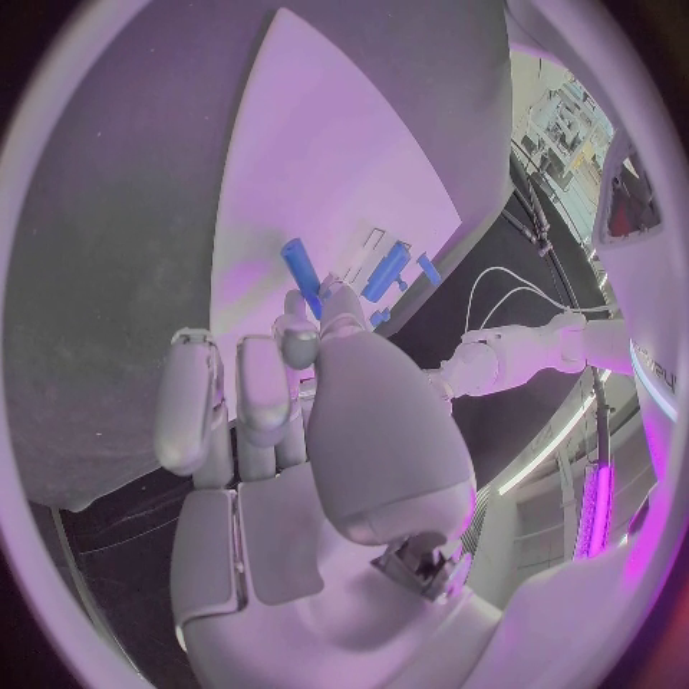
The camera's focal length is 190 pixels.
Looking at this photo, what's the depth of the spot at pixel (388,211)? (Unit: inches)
Approximately 6.3 in.

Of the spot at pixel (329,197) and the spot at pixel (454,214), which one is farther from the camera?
the spot at pixel (454,214)

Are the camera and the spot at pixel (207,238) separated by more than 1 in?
yes

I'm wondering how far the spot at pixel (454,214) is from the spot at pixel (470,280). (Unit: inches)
roughly 20.2 in

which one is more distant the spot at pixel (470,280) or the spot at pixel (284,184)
Probably the spot at pixel (470,280).

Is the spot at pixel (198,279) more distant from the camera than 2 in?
yes

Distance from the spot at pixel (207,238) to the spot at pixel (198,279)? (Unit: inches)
1.0 in

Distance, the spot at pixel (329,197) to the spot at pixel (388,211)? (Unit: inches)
Roughly 2.9 in.

